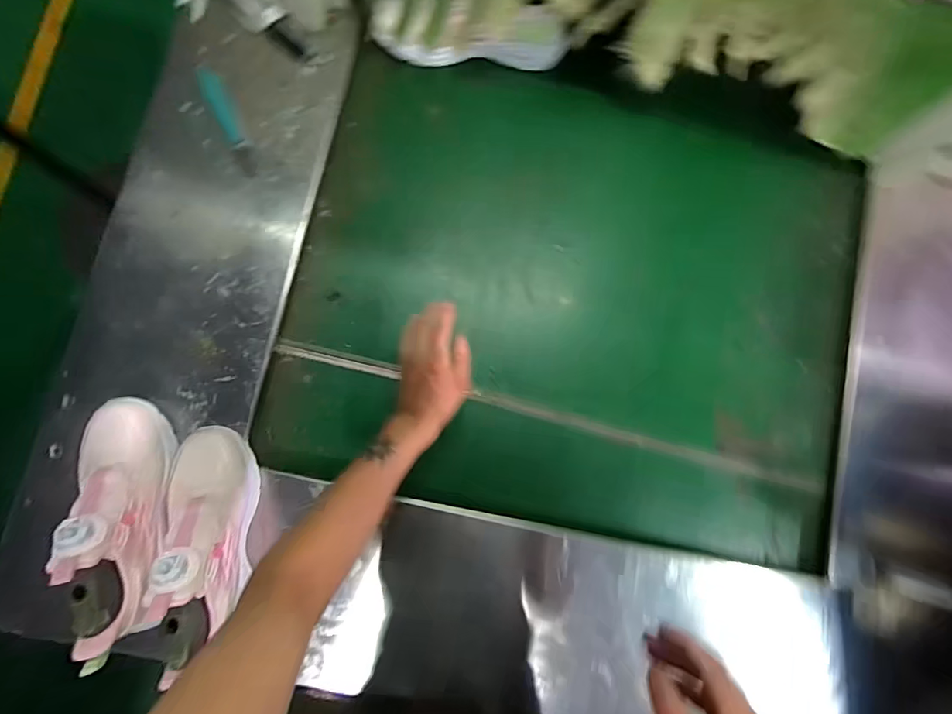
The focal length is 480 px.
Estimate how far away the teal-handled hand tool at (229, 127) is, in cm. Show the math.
Edge pixels: (201, 66), (255, 175)
Actual size parallel to the image plane ≈ 16.1 cm
Size in pixels = √((255 - 201)² + (175 - 66)²) = 122 px
Depth = focal length · actual size / size in pixels = 480 · 16.1 / 122 = 63.3 cm
